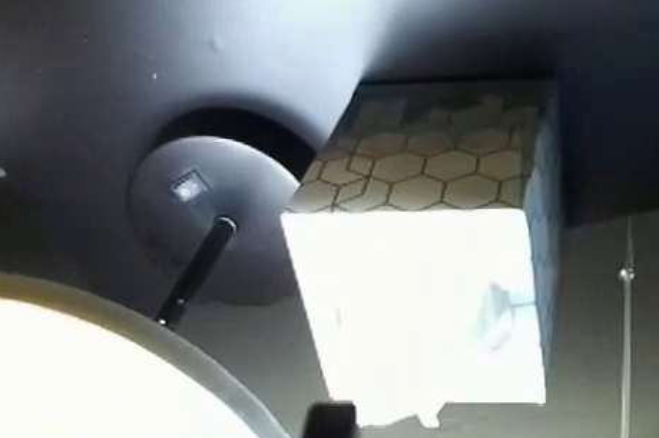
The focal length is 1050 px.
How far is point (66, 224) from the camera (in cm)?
65.9
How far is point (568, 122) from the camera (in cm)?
56.0
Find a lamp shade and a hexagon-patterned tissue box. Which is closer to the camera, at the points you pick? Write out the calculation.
Lamp shade: at (7, 428), depth ~ 35.3 cm
Hexagon-patterned tissue box: at (421, 218), depth ~ 45.6 cm
Depths: 35.3 < 45.6
Answer: lamp shade
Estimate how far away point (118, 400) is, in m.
0.360
